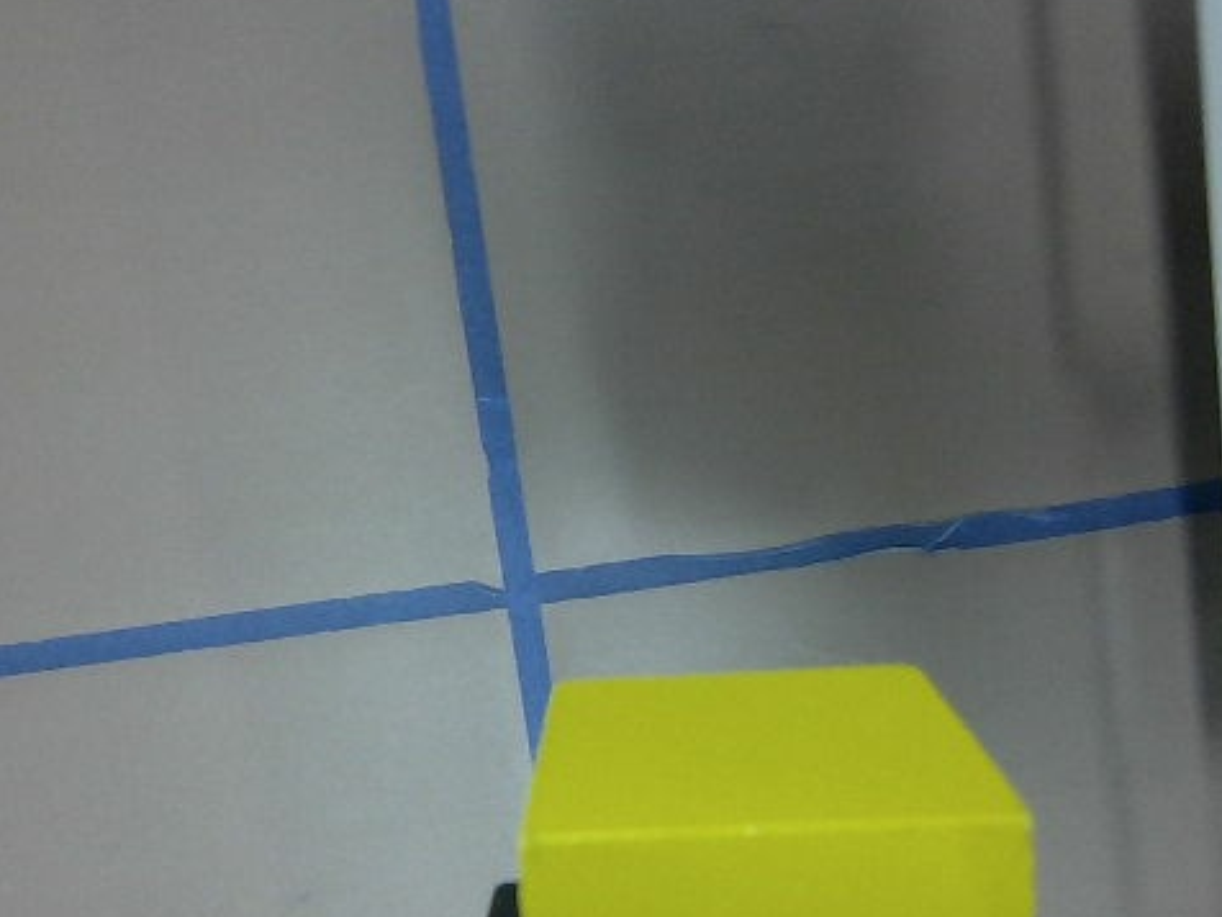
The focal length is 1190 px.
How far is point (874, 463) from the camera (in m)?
0.367
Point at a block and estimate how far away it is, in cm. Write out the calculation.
Location: (776, 900)
Opposite edges: (522, 900), (1033, 900)
Apparent size = 1033 - 522 = 511 px
Real size: about 4.9 cm
Depth = focal length * real size / apparent size = 1190 * 4.9 / 511 = 11.4 cm
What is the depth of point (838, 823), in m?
0.113
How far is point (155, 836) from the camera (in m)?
0.383
